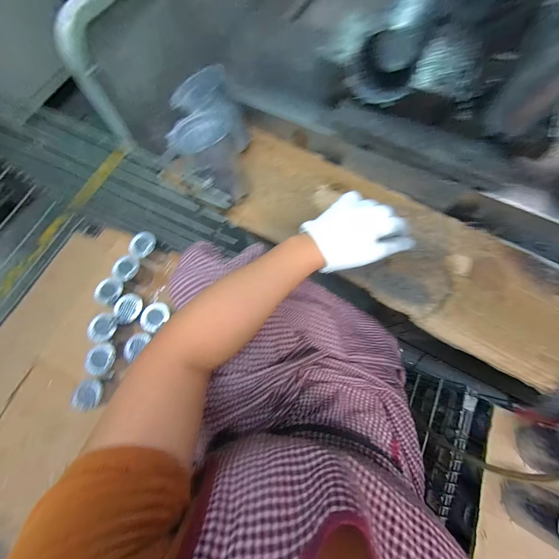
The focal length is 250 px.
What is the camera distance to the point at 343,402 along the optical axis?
17.66 inches

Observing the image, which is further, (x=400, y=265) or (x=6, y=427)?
(x=6, y=427)

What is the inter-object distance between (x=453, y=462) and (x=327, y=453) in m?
0.589

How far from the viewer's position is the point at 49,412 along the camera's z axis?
44.18 inches

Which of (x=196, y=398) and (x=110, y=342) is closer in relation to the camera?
(x=196, y=398)

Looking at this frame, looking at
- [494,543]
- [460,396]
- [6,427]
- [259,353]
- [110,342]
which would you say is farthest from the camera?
[6,427]

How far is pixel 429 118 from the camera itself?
402 millimetres

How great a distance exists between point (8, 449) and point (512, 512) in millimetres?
1694

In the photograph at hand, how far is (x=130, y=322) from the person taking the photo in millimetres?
837

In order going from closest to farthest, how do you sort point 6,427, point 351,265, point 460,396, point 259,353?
point 351,265, point 259,353, point 460,396, point 6,427

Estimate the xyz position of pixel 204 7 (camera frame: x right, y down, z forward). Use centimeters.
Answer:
(-13.4, -48.9, 45.3)

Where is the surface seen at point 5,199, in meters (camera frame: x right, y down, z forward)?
(-1.304, -0.378, 1.200)

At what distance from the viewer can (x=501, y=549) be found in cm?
50.2

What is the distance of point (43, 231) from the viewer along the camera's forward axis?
1223 mm

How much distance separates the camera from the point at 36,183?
3.360 feet

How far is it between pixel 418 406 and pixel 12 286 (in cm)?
175.8

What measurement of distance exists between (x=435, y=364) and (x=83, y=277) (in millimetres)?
1691

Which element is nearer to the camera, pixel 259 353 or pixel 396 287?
pixel 259 353

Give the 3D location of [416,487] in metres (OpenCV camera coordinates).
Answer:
(0.227, 0.345, 0.418)

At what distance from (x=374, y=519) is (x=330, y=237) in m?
0.275

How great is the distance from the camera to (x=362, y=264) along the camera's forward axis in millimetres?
323

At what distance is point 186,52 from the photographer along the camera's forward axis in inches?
18.42

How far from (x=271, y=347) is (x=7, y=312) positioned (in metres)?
1.473
